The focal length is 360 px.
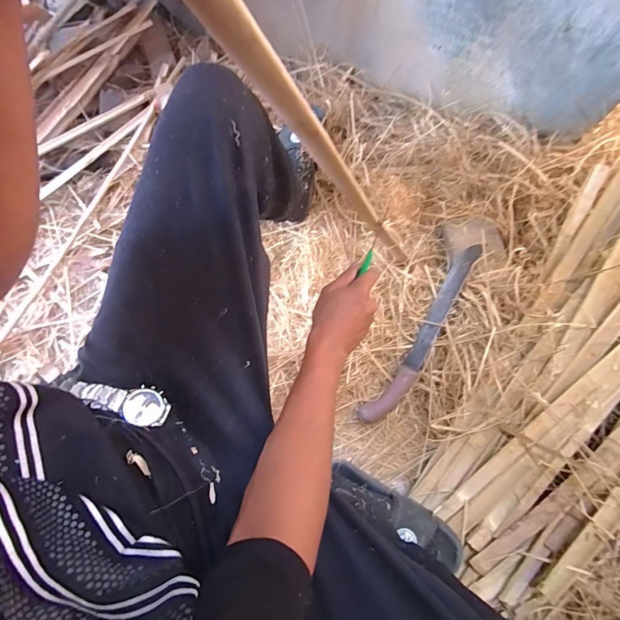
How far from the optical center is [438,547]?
1.881 ft

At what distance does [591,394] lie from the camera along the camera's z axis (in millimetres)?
570

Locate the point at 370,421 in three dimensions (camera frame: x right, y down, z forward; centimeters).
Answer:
(11.5, 21.2, 67.6)

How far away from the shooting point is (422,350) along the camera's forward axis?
68.5 centimetres

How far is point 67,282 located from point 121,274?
51.9 cm

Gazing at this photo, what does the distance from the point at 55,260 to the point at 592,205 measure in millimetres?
1088

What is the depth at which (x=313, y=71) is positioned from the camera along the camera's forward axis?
2.812 ft

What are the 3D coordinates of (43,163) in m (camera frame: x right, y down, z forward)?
(-0.618, -0.339, 0.824)

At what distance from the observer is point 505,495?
0.58m

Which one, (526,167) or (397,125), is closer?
(526,167)

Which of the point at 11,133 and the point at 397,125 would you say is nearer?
the point at 11,133

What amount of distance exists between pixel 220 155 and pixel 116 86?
2.603 ft

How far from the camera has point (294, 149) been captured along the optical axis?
0.76 m

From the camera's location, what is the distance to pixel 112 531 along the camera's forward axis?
28.5cm

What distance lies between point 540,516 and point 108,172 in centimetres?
110.8

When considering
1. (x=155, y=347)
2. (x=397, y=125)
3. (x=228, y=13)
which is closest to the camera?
(x=228, y=13)

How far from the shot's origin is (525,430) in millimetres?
581

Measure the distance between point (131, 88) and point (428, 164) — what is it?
76.3 cm

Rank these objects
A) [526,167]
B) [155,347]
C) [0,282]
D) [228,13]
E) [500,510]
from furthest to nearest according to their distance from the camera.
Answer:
[526,167], [500,510], [155,347], [0,282], [228,13]

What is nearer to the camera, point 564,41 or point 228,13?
point 228,13

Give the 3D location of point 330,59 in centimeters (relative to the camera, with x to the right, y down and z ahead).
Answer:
(4.7, -58.5, 82.9)

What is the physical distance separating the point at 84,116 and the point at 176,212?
0.78 meters

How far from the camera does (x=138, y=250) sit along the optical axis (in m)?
0.34
